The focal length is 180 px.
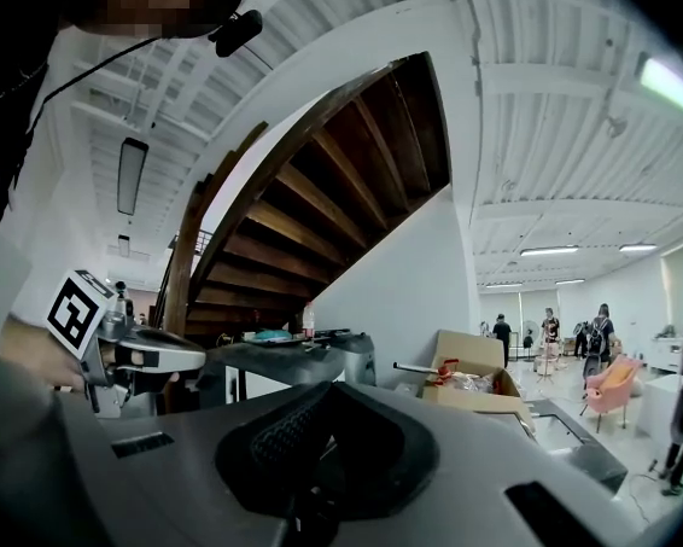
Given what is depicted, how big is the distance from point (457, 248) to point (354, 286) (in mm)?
1093

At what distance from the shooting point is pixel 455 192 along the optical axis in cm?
153.6

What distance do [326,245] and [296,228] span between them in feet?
1.273

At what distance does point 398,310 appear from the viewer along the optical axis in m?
1.659

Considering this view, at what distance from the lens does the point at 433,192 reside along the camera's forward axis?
162.5 cm

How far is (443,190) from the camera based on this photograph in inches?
64.78

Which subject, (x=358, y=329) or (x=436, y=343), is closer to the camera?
(x=436, y=343)

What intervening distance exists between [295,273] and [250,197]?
2.678 ft

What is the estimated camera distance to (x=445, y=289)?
5.008ft

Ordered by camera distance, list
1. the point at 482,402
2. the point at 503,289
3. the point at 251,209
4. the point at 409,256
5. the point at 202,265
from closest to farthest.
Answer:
1. the point at 482,402
2. the point at 251,209
3. the point at 202,265
4. the point at 409,256
5. the point at 503,289

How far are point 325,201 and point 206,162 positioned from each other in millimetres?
1023

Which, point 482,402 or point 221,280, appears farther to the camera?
point 221,280

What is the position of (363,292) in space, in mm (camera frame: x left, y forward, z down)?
(-229, 1841, 197)

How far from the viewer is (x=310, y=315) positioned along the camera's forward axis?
0.952m

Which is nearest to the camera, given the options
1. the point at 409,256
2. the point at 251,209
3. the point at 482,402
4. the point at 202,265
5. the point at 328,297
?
the point at 482,402

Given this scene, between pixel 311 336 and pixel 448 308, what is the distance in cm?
125.8

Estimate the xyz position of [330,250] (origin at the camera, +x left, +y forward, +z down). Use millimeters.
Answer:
(105, 1662, -211)

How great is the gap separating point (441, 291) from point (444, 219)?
28.21 inches

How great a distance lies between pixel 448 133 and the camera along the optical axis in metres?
0.965

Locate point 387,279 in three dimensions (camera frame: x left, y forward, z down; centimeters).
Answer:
(-45.8, 176.2, 5.7)

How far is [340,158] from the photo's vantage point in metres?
1.032

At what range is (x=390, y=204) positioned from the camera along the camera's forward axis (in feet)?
5.338

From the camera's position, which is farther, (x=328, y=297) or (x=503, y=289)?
(x=503, y=289)
